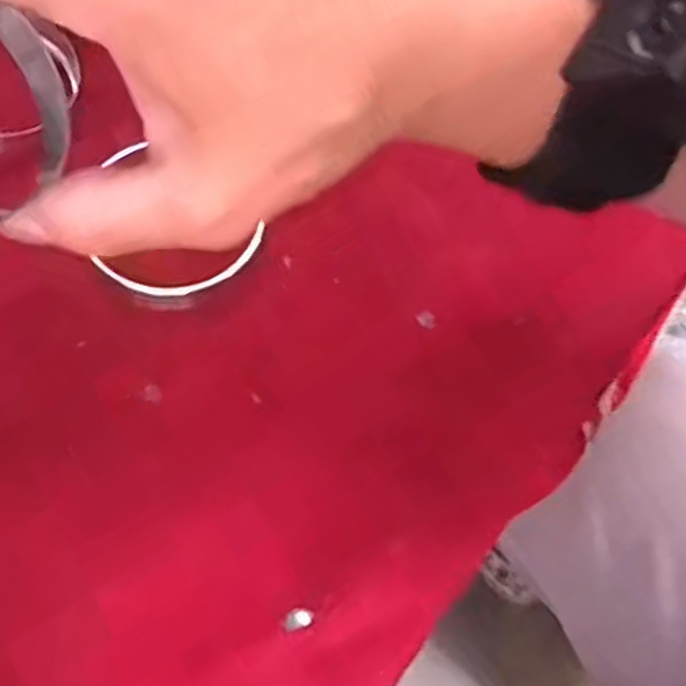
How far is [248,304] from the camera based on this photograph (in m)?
0.303

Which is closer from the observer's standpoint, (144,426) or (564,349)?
(144,426)

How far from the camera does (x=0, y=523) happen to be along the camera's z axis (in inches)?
10.24

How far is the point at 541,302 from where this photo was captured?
1.052 feet

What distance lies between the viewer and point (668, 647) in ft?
1.389

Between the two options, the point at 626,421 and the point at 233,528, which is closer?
the point at 233,528

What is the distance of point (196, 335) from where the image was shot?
0.293 metres

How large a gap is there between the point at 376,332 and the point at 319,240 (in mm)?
42

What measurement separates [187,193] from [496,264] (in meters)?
0.169

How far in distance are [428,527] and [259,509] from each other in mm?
57

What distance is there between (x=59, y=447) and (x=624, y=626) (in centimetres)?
29.4

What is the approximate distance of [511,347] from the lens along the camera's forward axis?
0.318 meters

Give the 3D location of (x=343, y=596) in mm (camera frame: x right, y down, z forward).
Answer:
(-2, 79, 274)

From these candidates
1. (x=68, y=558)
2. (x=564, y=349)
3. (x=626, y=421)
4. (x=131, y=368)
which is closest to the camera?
(x=68, y=558)

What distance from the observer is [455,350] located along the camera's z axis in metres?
0.314

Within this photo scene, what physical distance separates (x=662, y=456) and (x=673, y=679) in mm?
102

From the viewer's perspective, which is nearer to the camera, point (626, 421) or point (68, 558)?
point (68, 558)

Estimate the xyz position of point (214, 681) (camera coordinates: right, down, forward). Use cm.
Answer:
(-4.0, 10.0, 25.8)

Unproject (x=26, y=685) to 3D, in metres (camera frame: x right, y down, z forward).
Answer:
(-0.092, 0.098, 0.241)

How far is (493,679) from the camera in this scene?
0.937m

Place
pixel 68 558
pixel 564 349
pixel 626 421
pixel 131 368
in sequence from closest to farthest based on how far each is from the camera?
pixel 68 558 < pixel 131 368 < pixel 564 349 < pixel 626 421

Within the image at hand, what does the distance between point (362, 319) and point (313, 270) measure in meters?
0.026

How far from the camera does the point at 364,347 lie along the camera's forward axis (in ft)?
1.011
